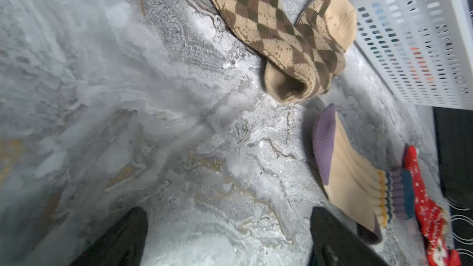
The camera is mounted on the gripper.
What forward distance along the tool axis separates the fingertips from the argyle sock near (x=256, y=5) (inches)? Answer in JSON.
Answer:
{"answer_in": 4.8}
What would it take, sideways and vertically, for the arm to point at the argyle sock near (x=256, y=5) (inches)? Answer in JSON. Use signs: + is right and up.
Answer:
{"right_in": 0.9, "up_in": 3.5}
